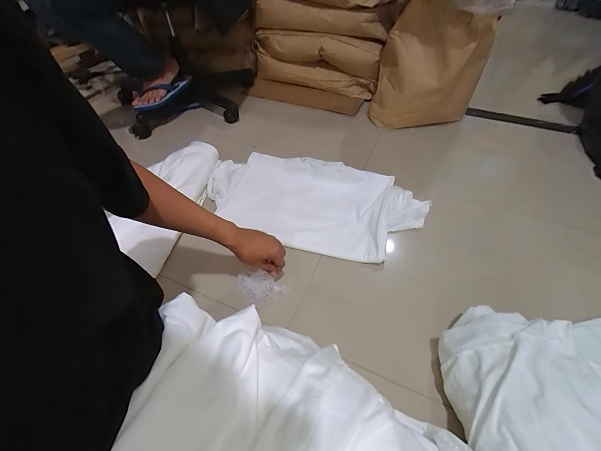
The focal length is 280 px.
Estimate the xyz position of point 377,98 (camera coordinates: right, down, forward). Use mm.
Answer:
(314, -514, 1133)

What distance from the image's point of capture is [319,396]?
34.9cm

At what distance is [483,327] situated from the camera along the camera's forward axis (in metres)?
0.48

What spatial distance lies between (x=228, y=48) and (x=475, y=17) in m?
0.99

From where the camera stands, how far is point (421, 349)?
1.891ft

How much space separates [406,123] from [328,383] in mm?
1037

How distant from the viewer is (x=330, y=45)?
1.18m

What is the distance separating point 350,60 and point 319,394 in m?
1.28

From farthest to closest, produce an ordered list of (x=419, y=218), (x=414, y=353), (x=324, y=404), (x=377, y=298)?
(x=419, y=218) → (x=377, y=298) → (x=414, y=353) → (x=324, y=404)

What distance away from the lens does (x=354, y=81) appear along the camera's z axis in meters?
1.26

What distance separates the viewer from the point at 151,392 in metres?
0.29

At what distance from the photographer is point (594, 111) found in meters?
1.08

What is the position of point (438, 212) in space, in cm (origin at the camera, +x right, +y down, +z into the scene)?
(39.7, -3.8, 80.6)

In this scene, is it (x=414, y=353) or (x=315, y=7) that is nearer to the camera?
(x=414, y=353)

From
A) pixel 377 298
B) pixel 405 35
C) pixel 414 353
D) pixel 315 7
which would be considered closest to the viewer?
pixel 414 353

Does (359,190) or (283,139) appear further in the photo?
(283,139)

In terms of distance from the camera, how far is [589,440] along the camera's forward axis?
1.070 feet

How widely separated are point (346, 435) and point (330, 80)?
1.33 m

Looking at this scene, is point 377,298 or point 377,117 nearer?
point 377,298

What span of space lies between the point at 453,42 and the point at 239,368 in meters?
1.11

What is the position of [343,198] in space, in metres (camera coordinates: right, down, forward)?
(0.124, -0.078, 0.814)

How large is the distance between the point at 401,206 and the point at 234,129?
2.588ft

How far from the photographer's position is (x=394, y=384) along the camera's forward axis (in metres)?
0.54
